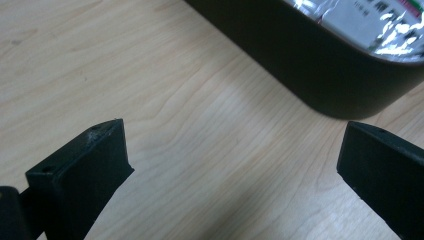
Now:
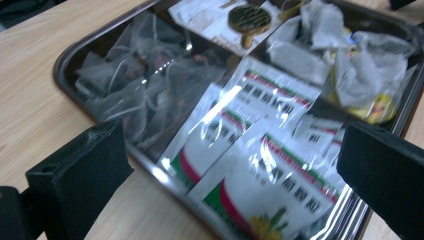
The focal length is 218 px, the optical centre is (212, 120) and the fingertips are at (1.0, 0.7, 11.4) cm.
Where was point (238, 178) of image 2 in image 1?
[340, 10]
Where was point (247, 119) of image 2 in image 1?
out of view
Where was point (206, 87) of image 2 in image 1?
out of view
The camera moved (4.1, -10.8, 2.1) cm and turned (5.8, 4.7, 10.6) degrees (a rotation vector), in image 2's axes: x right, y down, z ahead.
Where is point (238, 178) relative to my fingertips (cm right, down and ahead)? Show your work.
In image 1: (340, 10)
Lens distortion: small
Corrected for the turn = (340, 10) rotated by (-5.8, -4.7, -10.6) degrees = (294, 22)
Shift in y = 22 − 178 = -156 px
Pixels from centre = 22 − 120 = -98 px
Depth = (focal length × move down − pixels from centre × move ahead) ÷ shift = (218 × (-10.8) − (-98) × 2.1) ÷ (-156) = (-2354.4 − (-205.8)) ÷ (-156) = -2148.6 ÷ (-156) = 13.8 cm
Right of the camera = (x − centre x) × depth ÷ focal length = (238 − 212) × 13.8 ÷ 218 = 1.6 cm
Down from the camera = (y − centre y) × depth ÷ focal length = (178 − 120) × 13.8 ÷ 218 = 3.7 cm
Offset = (right, down, depth) − fingertips = (1.6, 3.7, 13.8) − (1.0, 0.7, 11.4) = (0.6, 3.0, 2.4) cm
Between the fingers? no
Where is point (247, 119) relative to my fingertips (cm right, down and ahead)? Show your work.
In image 1: out of view, so can't triangulate
Depth ≈ 15.3 cm
Right of the camera = (x − centre x) × depth ÷ focal length = (247 − 212) × 15.3 ÷ 218 = 2.5 cm
Down from the camera = (y − centre y) × depth ÷ focal length = (119 − 120) × 15.3 ÷ 218 = -0.1 cm
Offset = (right, down, depth) − fingertips = (2.5, -0.1, 15.3) − (1.0, 0.7, 11.4) = (1.5, -0.8, 3.9) cm
Between the fingers? no
